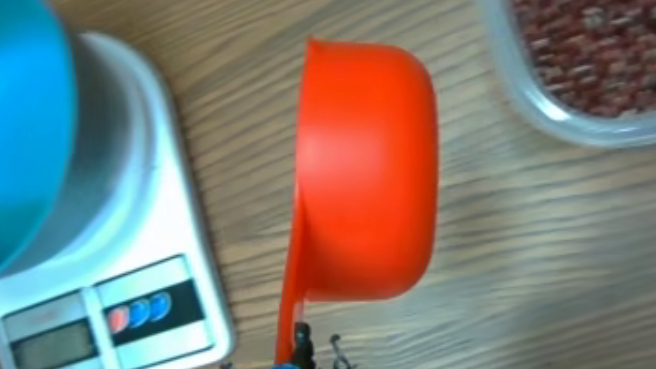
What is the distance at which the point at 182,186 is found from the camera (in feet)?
1.124

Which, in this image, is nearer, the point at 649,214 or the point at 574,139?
the point at 574,139

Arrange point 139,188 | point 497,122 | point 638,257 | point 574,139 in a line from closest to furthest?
point 574,139
point 638,257
point 497,122
point 139,188

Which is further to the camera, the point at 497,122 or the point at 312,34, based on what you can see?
the point at 312,34

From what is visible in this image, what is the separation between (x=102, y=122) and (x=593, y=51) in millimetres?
230

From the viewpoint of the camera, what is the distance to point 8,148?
361 mm

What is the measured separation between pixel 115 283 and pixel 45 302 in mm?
51

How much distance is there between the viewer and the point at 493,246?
0.309 metres

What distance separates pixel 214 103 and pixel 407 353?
18.1cm

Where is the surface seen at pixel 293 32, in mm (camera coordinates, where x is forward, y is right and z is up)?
(355, -20, 88)

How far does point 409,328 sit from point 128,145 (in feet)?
0.592

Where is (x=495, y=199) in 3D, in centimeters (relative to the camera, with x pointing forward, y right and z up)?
(31.1, 8.5, -0.8)

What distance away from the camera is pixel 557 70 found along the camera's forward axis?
0.273m

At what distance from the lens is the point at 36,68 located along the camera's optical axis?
357mm

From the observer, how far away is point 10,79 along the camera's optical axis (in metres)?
0.362

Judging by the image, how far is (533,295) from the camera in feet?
0.987

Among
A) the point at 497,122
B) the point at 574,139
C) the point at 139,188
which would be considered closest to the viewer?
the point at 574,139

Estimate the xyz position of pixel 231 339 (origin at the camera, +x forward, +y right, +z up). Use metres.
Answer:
(0.336, -0.054, -0.086)

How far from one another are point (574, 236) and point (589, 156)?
0.040 metres

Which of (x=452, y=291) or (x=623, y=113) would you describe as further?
(x=452, y=291)

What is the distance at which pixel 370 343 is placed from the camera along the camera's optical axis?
0.322 m

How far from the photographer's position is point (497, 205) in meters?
0.311

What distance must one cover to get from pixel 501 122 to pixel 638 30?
0.253 ft
